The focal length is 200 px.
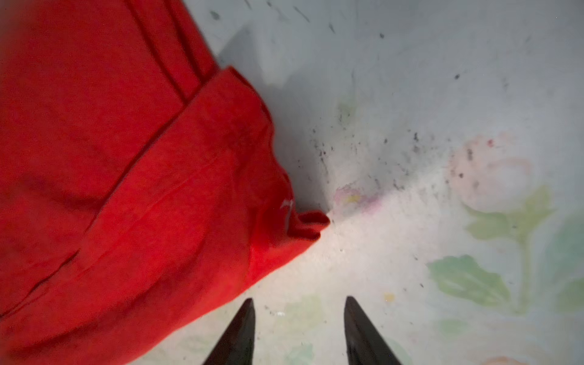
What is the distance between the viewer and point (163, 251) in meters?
0.143

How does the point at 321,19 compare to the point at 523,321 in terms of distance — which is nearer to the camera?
the point at 321,19

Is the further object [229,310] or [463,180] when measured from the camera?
[229,310]

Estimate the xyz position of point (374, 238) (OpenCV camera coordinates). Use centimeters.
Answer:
(4.9, 2.9, 12.5)

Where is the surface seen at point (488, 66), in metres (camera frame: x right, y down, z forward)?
(0.086, -0.050, 0.090)

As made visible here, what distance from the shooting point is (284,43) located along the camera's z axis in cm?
9.9

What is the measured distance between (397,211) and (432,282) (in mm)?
52

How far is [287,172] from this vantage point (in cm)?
11.9

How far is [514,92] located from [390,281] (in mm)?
111

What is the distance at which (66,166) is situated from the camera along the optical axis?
0.420 feet

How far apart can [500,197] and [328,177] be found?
0.294 ft

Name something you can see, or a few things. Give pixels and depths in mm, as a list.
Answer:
- red t-shirt [126, 189]: 128 mm

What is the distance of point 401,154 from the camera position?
107 millimetres

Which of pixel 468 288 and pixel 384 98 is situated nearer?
pixel 384 98

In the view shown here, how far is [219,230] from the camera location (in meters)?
0.132

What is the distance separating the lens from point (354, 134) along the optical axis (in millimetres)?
108

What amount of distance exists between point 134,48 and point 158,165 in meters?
0.057

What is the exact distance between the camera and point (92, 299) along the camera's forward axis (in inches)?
6.38
